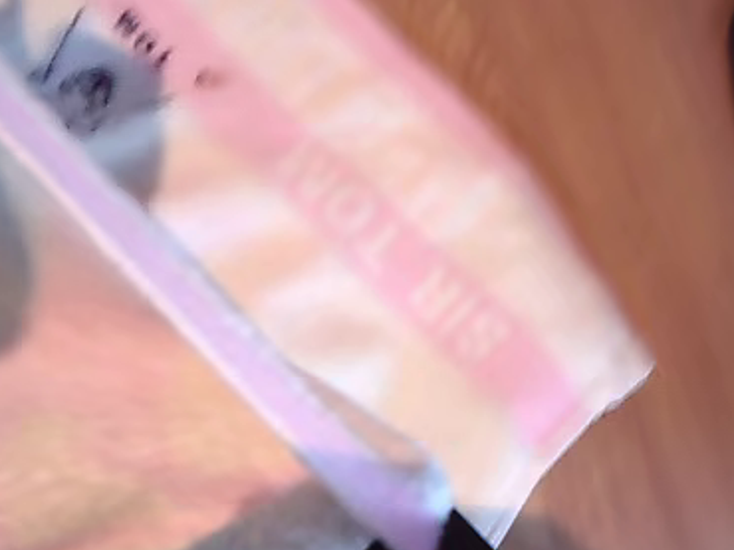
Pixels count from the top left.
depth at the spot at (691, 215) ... 0.303 m
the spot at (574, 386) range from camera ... 0.279 m
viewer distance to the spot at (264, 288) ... 0.261 m
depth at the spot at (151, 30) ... 0.269 m
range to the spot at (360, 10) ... 0.287 m
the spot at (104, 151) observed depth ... 0.258 m
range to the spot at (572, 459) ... 0.273 m
